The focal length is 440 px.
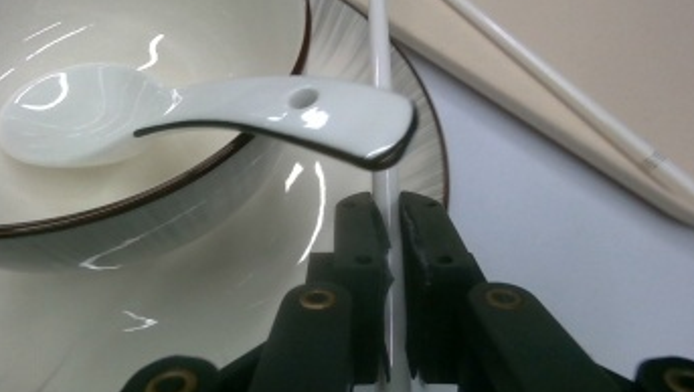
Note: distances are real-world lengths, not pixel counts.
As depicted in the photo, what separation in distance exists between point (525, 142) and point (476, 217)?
0.047 metres

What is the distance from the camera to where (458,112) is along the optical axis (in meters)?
0.197

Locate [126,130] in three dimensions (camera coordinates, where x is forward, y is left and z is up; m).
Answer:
(0.128, 0.064, 0.019)

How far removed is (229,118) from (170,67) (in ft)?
0.241

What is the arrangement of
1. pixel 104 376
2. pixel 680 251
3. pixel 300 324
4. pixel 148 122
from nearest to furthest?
pixel 300 324
pixel 148 122
pixel 104 376
pixel 680 251

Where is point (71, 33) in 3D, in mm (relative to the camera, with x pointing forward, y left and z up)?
(137, 86, 51)

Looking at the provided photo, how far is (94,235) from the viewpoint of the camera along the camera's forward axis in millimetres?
84

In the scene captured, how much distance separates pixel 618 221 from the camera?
0.598 ft

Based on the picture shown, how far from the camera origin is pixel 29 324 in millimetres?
127

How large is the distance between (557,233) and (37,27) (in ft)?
0.640

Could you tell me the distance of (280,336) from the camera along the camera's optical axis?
0.063m

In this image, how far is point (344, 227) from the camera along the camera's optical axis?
0.093 m

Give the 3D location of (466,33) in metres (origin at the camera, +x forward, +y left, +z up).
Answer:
(0.217, -0.059, 0.080)

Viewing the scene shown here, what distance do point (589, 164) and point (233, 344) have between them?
0.165 meters

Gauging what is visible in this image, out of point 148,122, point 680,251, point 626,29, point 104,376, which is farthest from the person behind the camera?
point 626,29

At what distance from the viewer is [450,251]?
0.270 ft

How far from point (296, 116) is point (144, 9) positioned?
0.308ft

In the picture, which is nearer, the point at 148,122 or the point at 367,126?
the point at 367,126

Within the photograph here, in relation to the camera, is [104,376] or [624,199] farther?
[624,199]

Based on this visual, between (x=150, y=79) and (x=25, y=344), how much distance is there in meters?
0.086

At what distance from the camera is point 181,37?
0.143 meters

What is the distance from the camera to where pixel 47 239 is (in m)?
0.079
